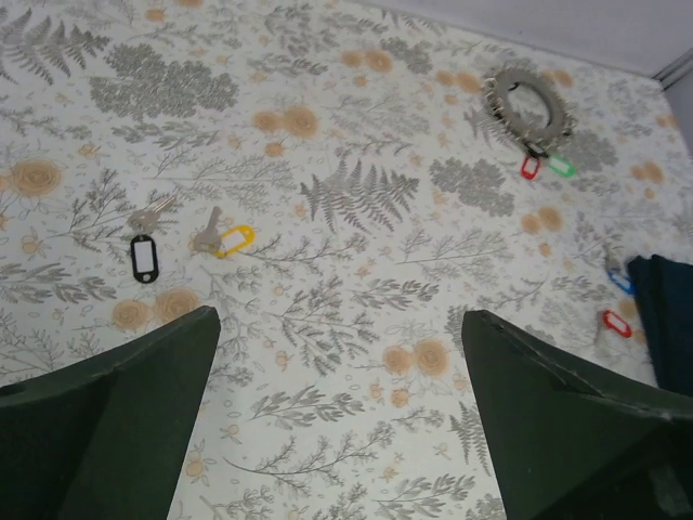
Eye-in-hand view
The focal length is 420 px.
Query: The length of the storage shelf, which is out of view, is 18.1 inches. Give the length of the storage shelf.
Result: The storage shelf is 18.1 inches long.
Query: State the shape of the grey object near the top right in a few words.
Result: A round ring, open in the middle
Query: What's the length of the vector from the yellow-tagged key at (227, 239) to the spot at (186, 190) in centimeters?
Result: The distance from the yellow-tagged key at (227, 239) to the spot at (186, 190) is 6.8 centimeters.
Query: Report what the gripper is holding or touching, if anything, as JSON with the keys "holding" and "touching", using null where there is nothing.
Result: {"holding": null, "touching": null}
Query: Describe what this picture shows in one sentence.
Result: Two dark gripper fingers reach over a surface with a floral and fern pattern, where keys with coloured tags lie near a grey ring-shaped object and a dark item at the right edge.
Query: What's the camera depth reading for the yellow-tagged key at (227, 239) in centimeters?
Result: The camera's distance to the yellow-tagged key at (227, 239) comes out to 42.5 centimeters.
